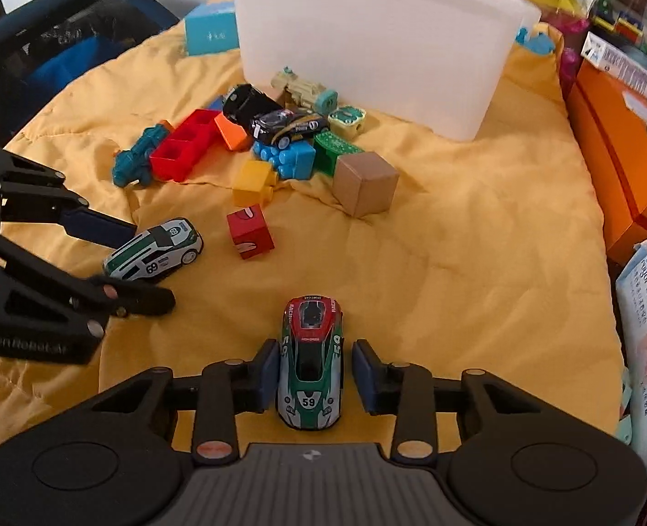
From where the picture was taken, the red car near (310,363) is about 0.134 m away.
The spot at pixel (409,261) appears at a camera distance of 0.192 m.
Relative to the camera, the spot at pixel (184,173) is deeper than the spot at pixel (519,361) by 0.067 m.
In this image, the depth of the spot at pixel (254,392) is roughly 0.093 m.
The nearer to the camera, of the spot at pixel (44,326) and the spot at pixel (345,258), is the spot at pixel (44,326).
